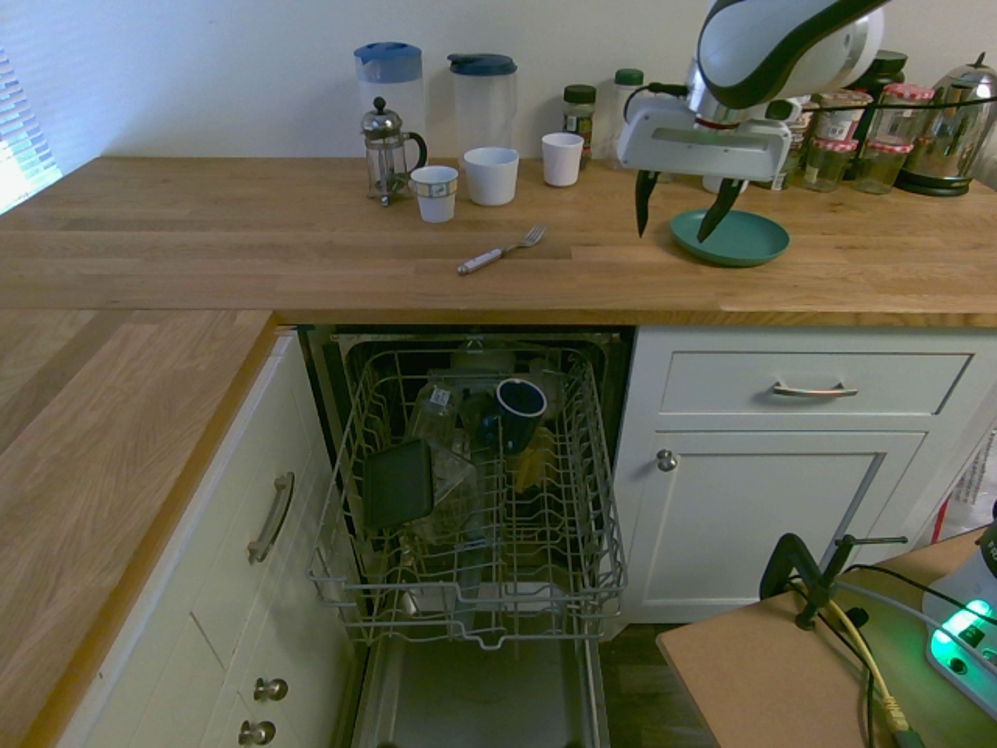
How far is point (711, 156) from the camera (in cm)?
74.0
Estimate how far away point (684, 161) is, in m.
0.745
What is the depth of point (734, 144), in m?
0.732
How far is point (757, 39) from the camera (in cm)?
51.9
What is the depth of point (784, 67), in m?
0.521
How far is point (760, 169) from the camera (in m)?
0.750
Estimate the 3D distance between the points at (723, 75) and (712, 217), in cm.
27.3
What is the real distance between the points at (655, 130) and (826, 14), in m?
0.254
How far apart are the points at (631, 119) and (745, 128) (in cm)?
12.9
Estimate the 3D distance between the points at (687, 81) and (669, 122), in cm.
4.5
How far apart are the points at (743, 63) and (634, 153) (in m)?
0.212
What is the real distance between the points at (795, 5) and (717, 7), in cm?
7.6
